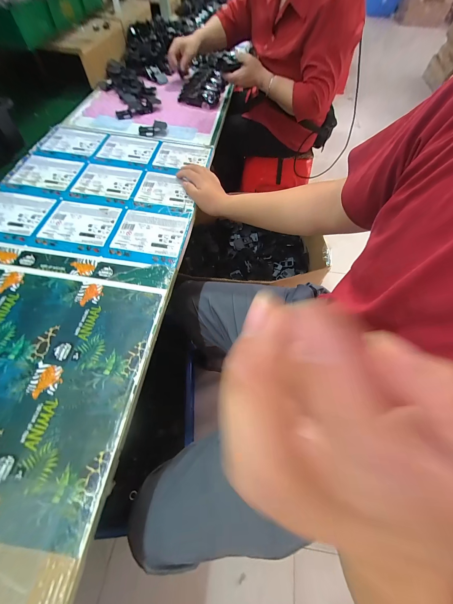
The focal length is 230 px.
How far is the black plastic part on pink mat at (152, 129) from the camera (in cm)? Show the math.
Edges: (138, 131), (167, 126)
Real span ≈ 8.3 cm
Apparent span = √((167 − 138)² + (131 − 126)²) = 29 px
Depth = focal length × real span ÷ apparent span = 230 × 8.3 ÷ 29 = 65.8 cm
